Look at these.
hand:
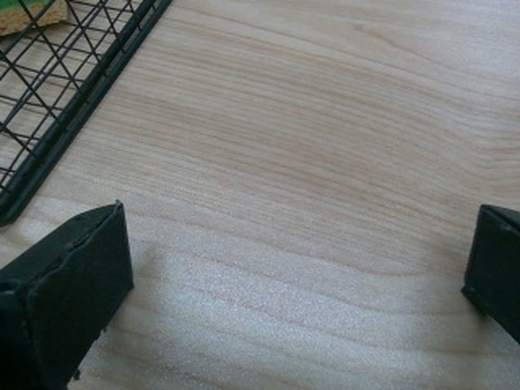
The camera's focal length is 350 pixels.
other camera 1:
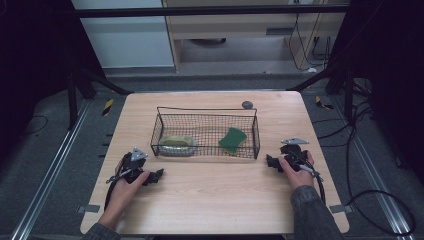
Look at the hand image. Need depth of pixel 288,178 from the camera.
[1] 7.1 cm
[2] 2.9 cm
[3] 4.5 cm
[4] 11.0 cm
4

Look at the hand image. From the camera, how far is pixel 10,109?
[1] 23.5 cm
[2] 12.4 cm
2

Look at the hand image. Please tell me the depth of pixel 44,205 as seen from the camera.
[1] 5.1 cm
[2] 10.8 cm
2

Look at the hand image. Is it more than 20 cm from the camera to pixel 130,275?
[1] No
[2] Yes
1

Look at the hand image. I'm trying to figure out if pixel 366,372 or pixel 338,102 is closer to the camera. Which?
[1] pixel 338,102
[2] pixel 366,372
2

